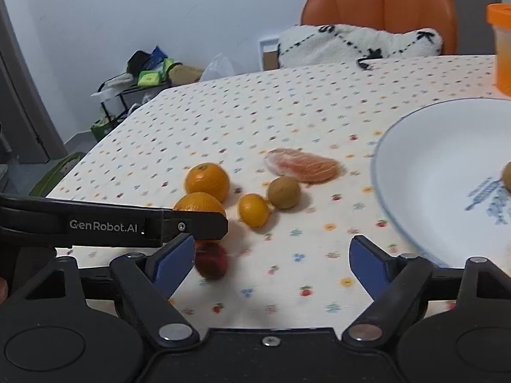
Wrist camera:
**Question:** For a grab at the centre of this view, which way should the robot correct to get the white plate @ column 448, row 152, left or right?
**Answer:** right

**Question:** With columns numbered from the left edge, is the column shift that would bring the white plate @ column 448, row 152 to the centre positive or negative?
**Answer:** negative

